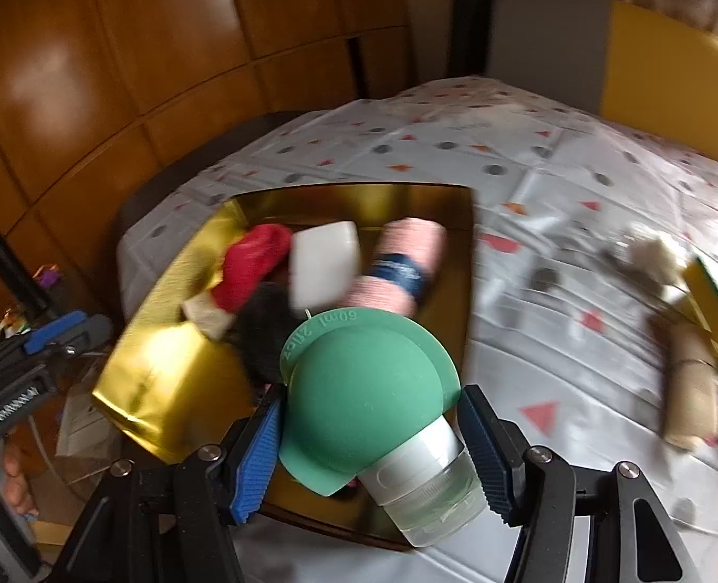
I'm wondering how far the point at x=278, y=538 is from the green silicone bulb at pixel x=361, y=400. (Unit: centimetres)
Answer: about 14.8 centimeters
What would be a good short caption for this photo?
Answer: Gripper holding a green-topped container
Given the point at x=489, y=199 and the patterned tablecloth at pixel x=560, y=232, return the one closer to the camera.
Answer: the patterned tablecloth at pixel x=560, y=232
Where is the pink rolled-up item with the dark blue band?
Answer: It is in the shiny gold box, next to a white object.
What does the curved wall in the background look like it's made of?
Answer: It looks like polished brown wood panels.
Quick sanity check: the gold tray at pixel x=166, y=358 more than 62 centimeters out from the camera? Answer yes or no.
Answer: no
